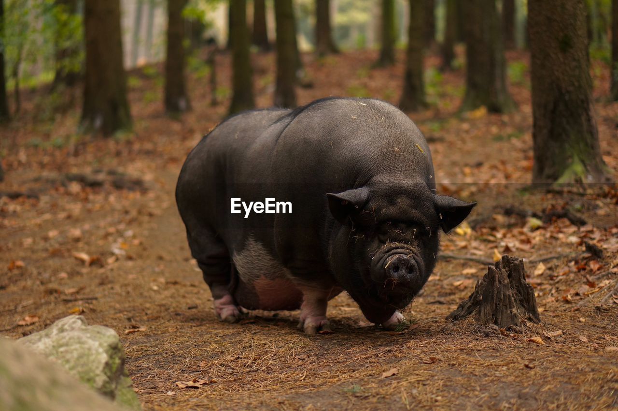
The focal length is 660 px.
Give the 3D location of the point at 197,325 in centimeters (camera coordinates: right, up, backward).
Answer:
(-106, -114, -623)

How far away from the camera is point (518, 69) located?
76.4 feet

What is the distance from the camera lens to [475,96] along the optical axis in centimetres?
1648

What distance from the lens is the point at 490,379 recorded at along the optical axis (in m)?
3.80

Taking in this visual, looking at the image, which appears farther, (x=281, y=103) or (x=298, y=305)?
(x=281, y=103)

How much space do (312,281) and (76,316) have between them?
8.03 ft

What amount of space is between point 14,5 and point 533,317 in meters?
18.9

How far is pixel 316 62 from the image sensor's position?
1065 inches

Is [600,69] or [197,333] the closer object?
[197,333]

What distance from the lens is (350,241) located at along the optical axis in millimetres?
4949

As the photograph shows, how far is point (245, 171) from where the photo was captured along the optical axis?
600cm

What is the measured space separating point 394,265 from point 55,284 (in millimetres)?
5390

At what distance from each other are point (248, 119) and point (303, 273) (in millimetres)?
1808

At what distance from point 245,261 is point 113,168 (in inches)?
382

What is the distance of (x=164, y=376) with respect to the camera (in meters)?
4.62

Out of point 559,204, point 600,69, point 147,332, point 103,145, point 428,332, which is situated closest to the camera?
point 428,332

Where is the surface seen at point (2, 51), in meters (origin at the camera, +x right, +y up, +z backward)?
(-8.62, 4.32, -18.53)

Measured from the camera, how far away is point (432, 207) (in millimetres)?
4875

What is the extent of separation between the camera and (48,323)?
660 centimetres

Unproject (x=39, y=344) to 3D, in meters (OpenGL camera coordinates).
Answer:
(-1.28, -0.66, -3.13)

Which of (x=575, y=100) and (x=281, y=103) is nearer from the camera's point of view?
(x=575, y=100)

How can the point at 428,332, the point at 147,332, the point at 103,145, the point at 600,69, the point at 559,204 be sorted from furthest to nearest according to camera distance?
the point at 600,69 → the point at 103,145 → the point at 559,204 → the point at 147,332 → the point at 428,332

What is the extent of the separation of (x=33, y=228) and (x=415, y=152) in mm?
7863
